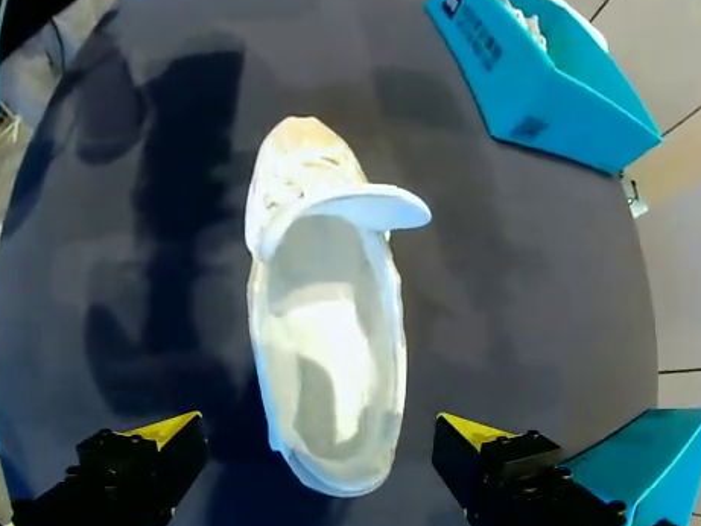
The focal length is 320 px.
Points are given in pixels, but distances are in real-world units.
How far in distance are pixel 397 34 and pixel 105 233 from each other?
0.488 m

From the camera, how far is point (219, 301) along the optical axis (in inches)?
9.92

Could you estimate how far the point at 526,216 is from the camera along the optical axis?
0.342m

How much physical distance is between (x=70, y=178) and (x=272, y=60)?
0.948ft

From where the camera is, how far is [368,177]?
12.32 inches

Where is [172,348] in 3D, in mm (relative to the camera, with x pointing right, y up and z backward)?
(-150, -70, -233)

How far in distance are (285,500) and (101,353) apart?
0.213 m

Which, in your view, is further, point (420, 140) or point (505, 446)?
point (420, 140)

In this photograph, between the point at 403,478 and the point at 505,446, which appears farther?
the point at 403,478

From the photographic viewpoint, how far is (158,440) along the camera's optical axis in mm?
68

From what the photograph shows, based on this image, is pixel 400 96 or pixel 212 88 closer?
pixel 212 88

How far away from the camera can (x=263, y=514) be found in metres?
0.203

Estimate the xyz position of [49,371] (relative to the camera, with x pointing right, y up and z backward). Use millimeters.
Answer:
(-296, -97, -196)

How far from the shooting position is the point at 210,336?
9.53 inches

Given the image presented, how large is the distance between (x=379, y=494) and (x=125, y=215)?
1.176ft

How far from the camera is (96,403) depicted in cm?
20.1

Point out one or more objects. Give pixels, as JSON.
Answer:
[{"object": "tongue", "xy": [364, 205]}, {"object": "shoe", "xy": [323, 330]}]

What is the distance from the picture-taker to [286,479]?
21.7 cm
